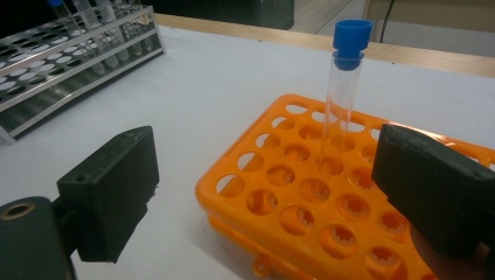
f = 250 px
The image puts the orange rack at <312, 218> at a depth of 13.6 centimetres.
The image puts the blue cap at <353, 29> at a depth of 11.1 centimetres.
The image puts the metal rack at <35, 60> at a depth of 27.7 centimetres.
